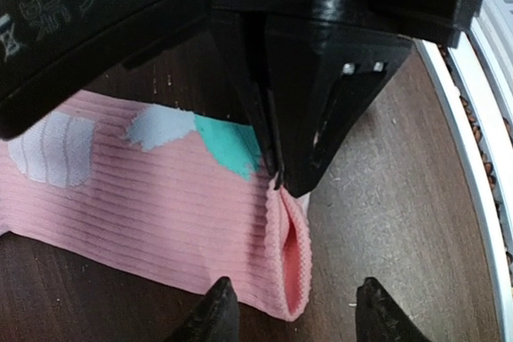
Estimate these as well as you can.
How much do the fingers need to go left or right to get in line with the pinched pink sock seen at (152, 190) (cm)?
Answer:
Left by 6.9 cm
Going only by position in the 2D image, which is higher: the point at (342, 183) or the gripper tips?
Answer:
The point at (342, 183)
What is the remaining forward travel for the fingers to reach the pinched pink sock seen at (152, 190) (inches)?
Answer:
1.8 in
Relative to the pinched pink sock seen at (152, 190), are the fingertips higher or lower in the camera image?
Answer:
Lower
